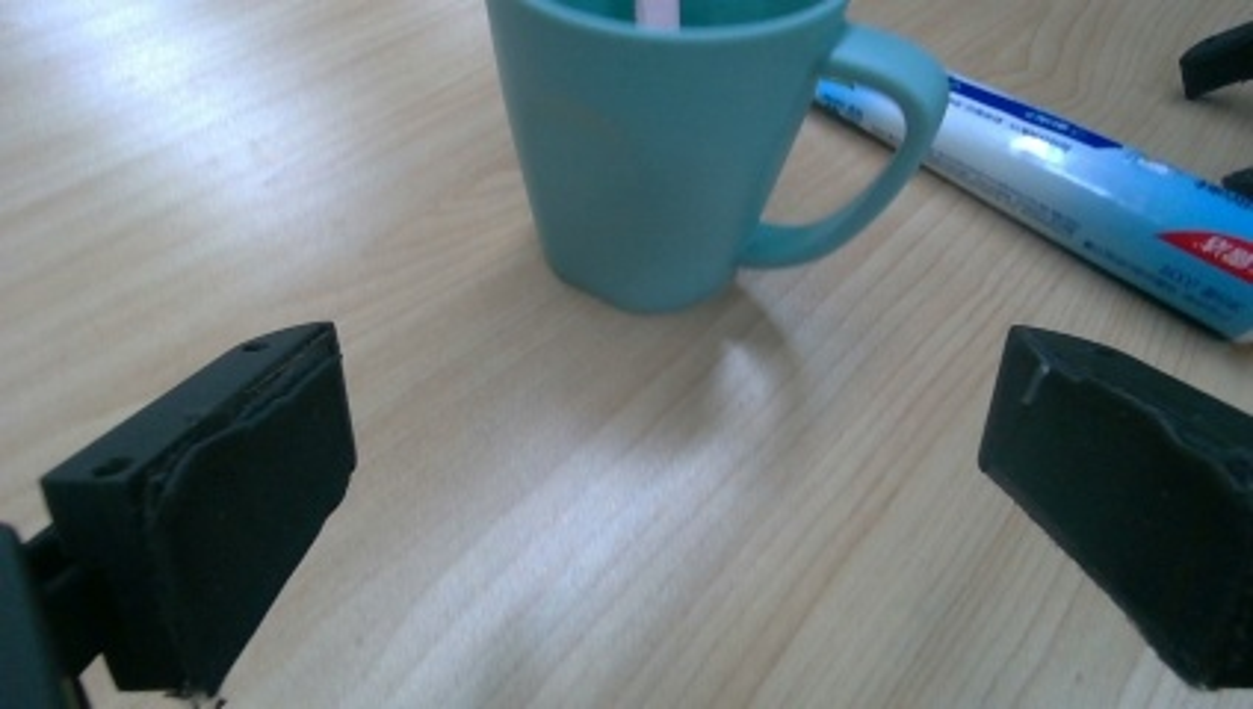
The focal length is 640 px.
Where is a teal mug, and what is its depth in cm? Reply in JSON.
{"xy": [654, 110], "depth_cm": 13.9}
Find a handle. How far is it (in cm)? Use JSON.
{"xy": [876, 60], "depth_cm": 13.7}
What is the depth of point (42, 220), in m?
0.22
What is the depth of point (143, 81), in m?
0.27
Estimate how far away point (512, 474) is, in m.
0.18
